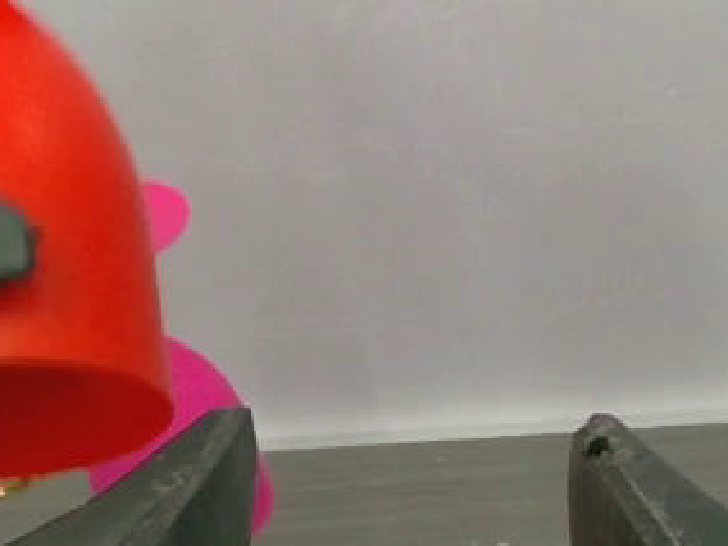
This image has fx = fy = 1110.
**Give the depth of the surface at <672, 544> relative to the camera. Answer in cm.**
About 9.3 centimeters from the camera.

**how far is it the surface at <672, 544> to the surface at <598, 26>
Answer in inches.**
23.5 inches

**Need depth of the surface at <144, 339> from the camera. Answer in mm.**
The camera is 227 millimeters from the surface at <144, 339>.

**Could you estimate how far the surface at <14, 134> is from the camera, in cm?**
It's roughly 22.6 centimeters from the lens.

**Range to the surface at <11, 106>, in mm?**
Maybe 231 millimeters.

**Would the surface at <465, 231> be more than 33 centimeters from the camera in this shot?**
yes

